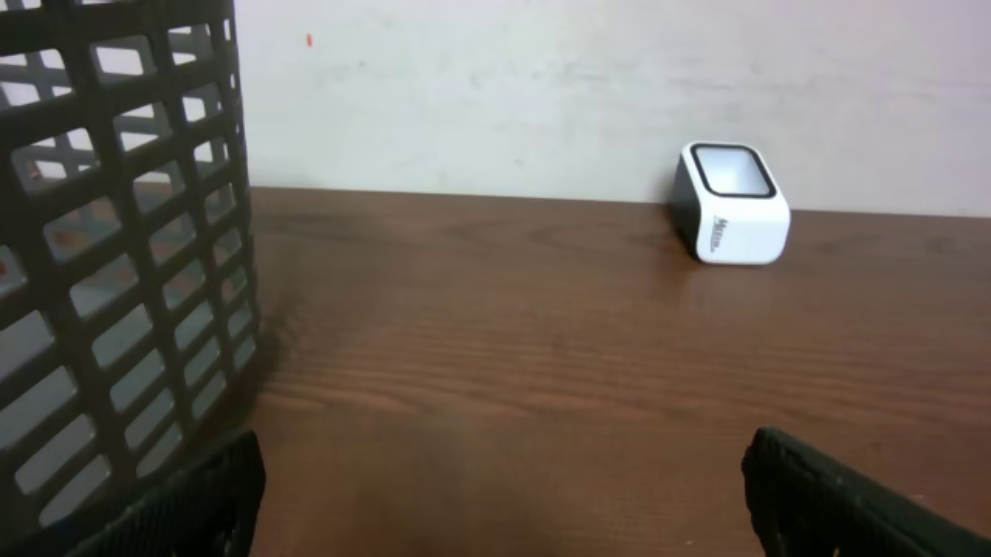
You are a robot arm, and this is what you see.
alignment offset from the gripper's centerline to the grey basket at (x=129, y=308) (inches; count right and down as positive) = (-5.5, 0.8)
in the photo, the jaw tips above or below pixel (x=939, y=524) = above
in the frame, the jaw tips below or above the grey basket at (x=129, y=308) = below
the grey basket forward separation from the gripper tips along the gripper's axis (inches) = 3.7
